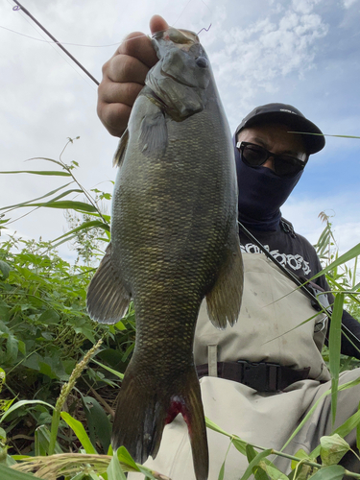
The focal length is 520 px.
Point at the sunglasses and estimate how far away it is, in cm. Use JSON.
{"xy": [263, 155], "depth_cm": 120.0}
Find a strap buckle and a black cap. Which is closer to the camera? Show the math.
Strap buckle: pixel (261, 375), depth ≈ 94.6 cm
Black cap: pixel (286, 119), depth ≈ 122.9 cm
Comparison: 94.6 < 122.9
Closer to the camera: strap buckle
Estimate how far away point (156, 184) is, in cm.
70.1
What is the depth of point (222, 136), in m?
0.739
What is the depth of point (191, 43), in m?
0.818
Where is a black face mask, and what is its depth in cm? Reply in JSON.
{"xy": [261, 195], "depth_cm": 118.5}
